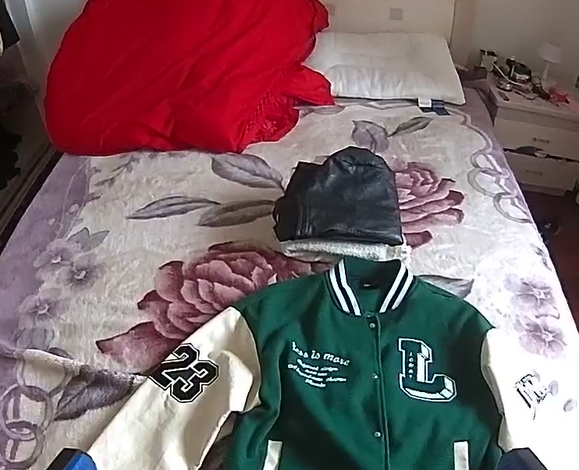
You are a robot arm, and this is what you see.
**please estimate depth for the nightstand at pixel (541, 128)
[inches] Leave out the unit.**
86.3

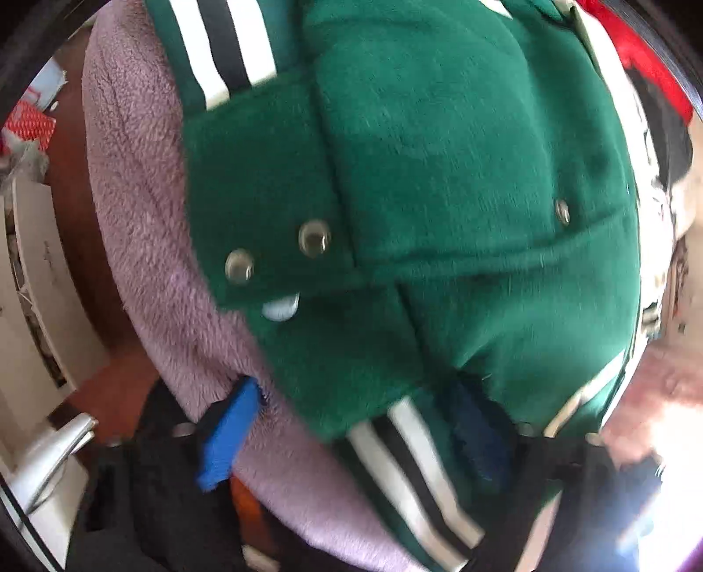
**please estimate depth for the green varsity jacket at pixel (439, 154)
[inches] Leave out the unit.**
3.2

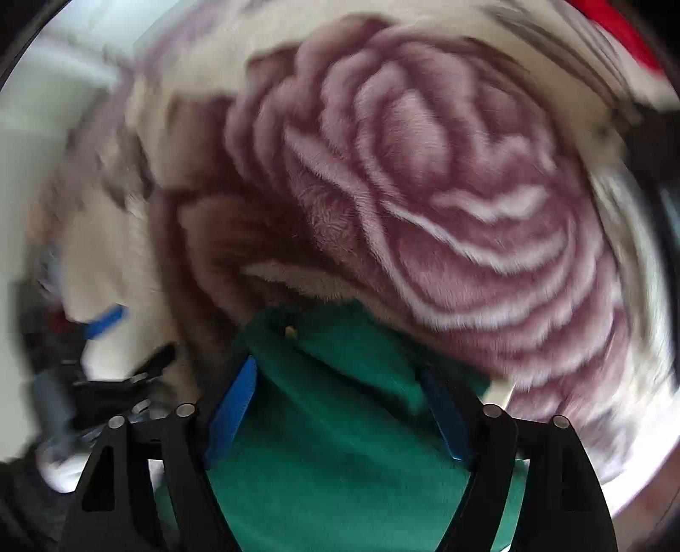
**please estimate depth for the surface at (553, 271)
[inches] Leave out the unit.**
2.7

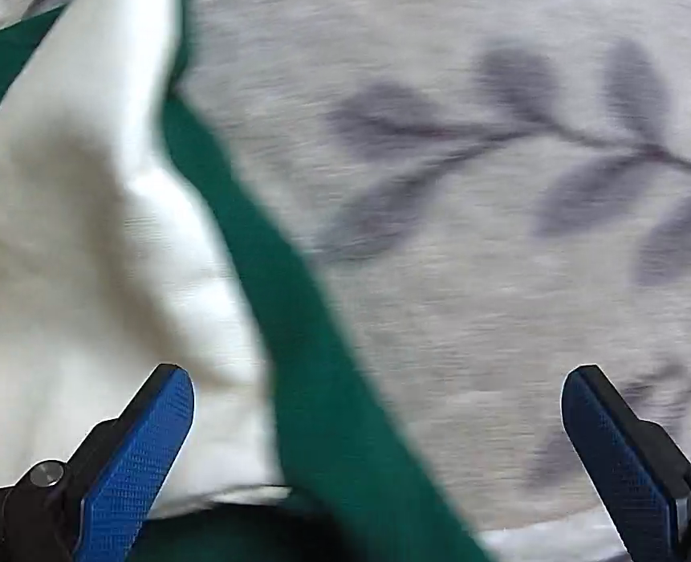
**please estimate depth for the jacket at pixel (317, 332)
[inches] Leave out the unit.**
7.8

